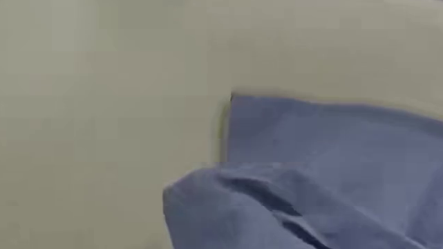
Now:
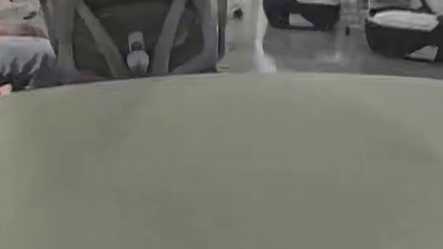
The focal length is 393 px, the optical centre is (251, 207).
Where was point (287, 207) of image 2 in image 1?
[343, 55]
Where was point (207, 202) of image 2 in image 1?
[269, 42]
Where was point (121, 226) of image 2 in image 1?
[187, 48]
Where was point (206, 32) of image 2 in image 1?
out of view
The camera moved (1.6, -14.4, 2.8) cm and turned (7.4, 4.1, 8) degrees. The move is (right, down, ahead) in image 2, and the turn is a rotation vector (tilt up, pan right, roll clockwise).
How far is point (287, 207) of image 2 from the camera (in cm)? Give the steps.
Match in image 1: (343, 55)
Lens distortion: too large to triangulate
Estimated depth ~ 46.9 cm
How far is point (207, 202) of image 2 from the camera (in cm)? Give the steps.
Match in image 1: (269, 42)
Lens distortion: too large to triangulate
Estimated depth ~ 48.0 cm
